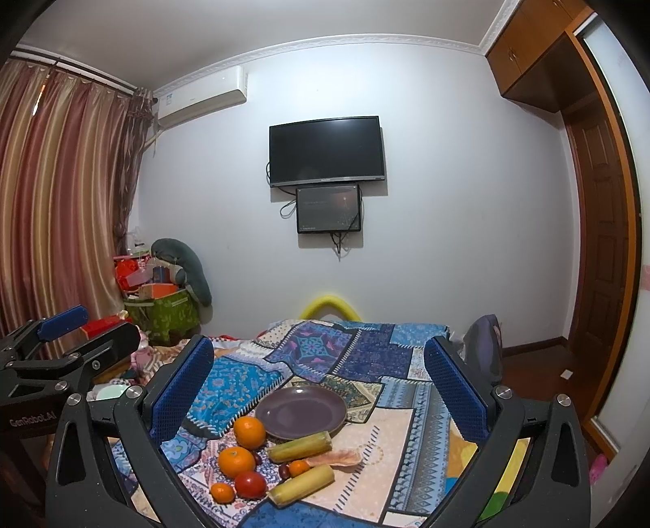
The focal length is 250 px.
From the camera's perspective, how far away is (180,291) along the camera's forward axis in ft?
5.185

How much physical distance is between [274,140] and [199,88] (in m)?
0.873

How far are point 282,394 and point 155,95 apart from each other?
265.4 centimetres

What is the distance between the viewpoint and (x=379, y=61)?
1334mm

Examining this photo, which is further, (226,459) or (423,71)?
(423,71)

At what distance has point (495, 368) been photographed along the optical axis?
3.909 feet

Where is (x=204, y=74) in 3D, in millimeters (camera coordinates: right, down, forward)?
(-964, -1666, 1507)

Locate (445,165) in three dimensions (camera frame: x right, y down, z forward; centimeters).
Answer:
(83.3, -66.9, 138.3)

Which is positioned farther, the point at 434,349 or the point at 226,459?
the point at 226,459

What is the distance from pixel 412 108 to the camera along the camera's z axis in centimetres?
135.9

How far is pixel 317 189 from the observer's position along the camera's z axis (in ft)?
4.847

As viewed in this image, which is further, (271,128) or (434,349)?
(271,128)

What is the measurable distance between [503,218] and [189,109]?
2487 millimetres

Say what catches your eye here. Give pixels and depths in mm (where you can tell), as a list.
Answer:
- room we see striped curtains (61, 194)
- green box (169, 311): 1437 mm

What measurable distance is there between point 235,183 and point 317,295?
0.961 meters

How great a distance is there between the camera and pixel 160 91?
1578mm

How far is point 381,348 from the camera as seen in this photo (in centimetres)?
75.1

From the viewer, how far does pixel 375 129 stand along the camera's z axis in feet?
4.494
